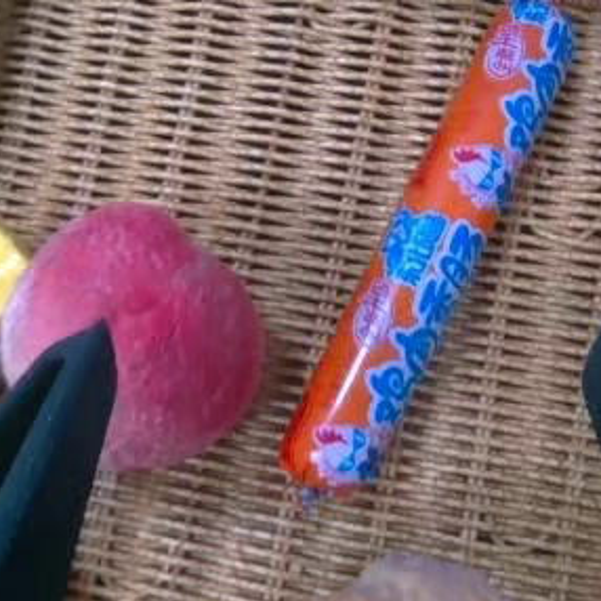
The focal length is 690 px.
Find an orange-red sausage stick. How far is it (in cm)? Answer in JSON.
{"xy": [417, 276], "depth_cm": 19.9}
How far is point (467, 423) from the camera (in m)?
0.22
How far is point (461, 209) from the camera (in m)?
0.20
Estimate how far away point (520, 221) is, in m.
0.23
